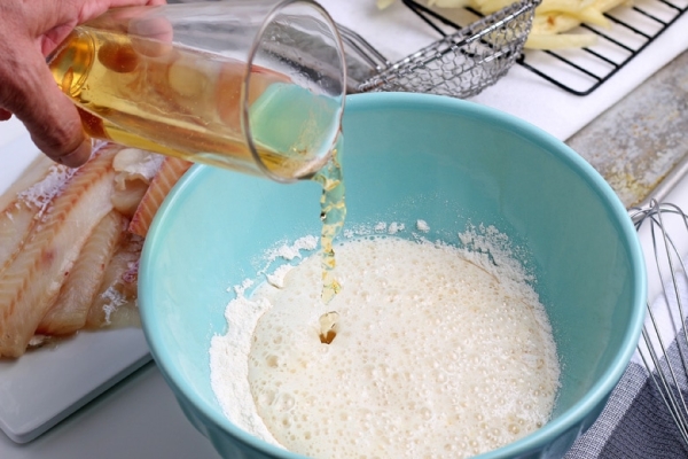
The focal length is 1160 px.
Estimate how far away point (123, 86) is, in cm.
55.1
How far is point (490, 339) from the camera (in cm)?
65.3
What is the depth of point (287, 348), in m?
0.656
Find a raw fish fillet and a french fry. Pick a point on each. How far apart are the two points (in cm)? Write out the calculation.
Raw fish fillet: pixel (84, 278), depth ≈ 71.1 cm
French fry: pixel (560, 40), depth ≈ 90.2 cm
Offset across the image ≈ 37.3 cm
Depth offset = 90.2 − 71.1 = 19.1 cm
Distance = √(offset across the image² + depth offset²) = √(37.3² + 19.1²) = 41.9 cm
